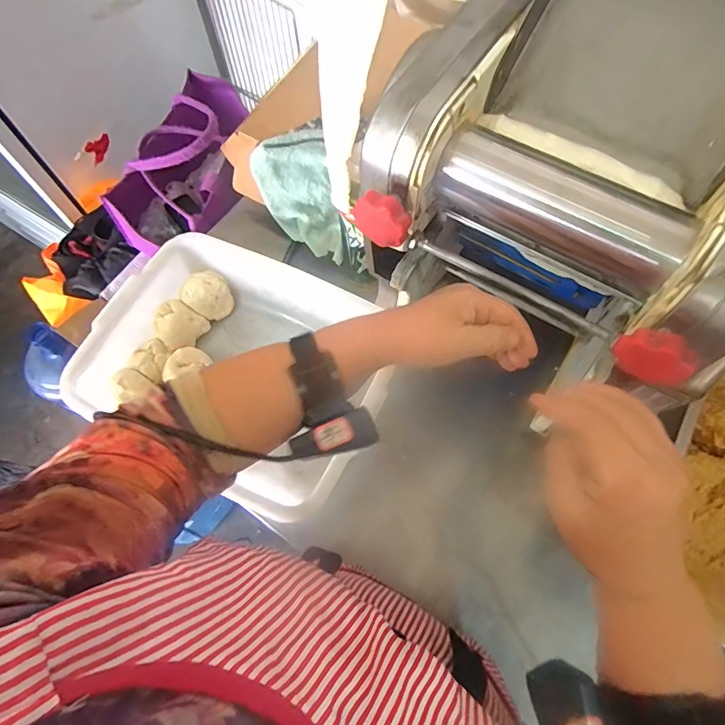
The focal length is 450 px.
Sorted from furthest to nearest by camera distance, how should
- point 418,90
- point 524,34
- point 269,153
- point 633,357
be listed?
point 269,153 → point 524,34 → point 418,90 → point 633,357

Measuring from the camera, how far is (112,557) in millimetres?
234

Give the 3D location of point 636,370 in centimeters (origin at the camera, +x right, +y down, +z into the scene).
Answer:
(17.6, 0.5, 29.0)

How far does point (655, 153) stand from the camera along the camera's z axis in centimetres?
34.7

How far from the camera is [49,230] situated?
1.52m

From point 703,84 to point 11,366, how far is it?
1.91 meters

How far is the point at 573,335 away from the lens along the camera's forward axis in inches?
20.16

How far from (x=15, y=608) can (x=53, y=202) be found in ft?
3.89

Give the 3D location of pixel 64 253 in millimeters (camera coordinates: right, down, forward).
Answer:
(-643, -235, 974)

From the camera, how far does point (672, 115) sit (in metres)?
0.34

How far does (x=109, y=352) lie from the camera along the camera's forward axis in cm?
55.6

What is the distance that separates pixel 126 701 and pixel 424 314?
27.9cm

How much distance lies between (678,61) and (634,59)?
0.099 feet

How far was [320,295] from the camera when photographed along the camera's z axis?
630 mm

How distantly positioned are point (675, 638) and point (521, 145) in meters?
0.34

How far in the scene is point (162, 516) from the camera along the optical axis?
0.28 metres

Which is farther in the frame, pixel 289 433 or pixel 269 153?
pixel 269 153

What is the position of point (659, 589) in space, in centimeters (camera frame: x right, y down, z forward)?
(17.1, 13.1, 26.0)

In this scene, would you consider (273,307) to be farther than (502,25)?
Yes

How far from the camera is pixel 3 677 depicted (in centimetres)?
16.1

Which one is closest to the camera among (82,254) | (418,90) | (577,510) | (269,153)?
(577,510)

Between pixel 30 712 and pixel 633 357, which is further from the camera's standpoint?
pixel 633 357

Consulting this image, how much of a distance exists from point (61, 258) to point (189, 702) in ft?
3.44
